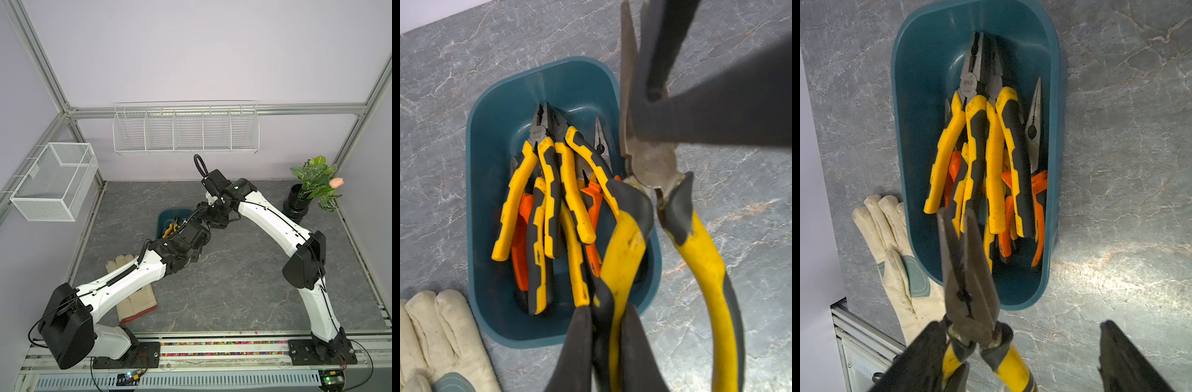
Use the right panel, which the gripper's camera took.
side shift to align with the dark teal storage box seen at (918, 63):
Left 3.9 in
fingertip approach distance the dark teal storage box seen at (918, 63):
8.1 in
